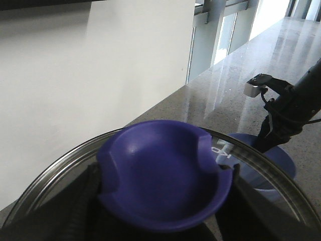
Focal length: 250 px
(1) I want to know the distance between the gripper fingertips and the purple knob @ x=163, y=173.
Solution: Close to 16 millimetres.
